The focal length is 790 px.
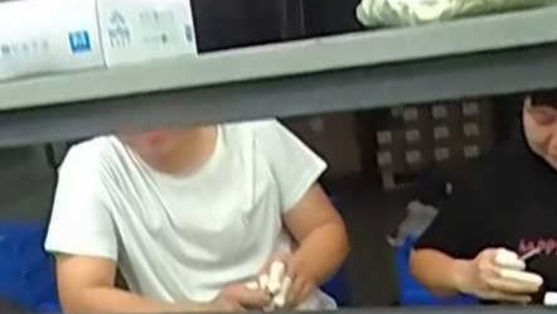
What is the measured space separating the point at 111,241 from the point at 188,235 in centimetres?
13.4

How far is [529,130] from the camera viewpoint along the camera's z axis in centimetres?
128.4

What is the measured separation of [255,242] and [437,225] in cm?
40.0

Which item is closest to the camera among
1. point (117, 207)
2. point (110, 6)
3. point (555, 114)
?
point (110, 6)

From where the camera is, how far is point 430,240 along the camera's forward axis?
162.0cm

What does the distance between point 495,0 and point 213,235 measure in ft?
2.939

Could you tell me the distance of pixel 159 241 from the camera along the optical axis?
137.2 centimetres

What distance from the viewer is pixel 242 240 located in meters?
1.403

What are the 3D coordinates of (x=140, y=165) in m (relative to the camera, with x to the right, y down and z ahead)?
(-0.238, 0.015, 1.352)

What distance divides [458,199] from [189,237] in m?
0.517

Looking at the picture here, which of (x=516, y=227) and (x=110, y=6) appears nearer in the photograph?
(x=110, y=6)

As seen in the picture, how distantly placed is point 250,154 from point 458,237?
1.557 ft

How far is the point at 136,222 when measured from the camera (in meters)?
1.357

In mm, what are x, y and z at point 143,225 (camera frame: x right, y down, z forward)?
(-235, 118, 1361)

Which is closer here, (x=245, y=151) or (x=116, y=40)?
(x=116, y=40)

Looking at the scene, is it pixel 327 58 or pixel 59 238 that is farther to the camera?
pixel 59 238

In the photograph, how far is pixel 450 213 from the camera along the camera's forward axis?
154.2 cm

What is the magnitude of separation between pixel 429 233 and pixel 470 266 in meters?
0.316

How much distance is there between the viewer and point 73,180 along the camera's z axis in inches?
52.60

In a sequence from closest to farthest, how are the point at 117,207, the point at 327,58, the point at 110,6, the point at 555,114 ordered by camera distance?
1. the point at 327,58
2. the point at 110,6
3. the point at 555,114
4. the point at 117,207

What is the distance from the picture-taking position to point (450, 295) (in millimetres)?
1384

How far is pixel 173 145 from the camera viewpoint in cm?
134.3

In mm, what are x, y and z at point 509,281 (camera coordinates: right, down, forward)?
(356, 193, 1234)
